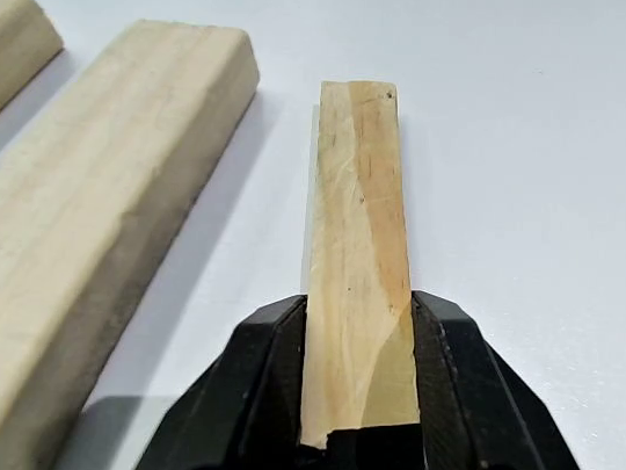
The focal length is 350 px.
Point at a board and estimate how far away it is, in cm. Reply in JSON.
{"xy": [358, 358], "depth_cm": 8.8}
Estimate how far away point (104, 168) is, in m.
0.107
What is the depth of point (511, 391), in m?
0.063
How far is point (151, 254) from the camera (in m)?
0.112
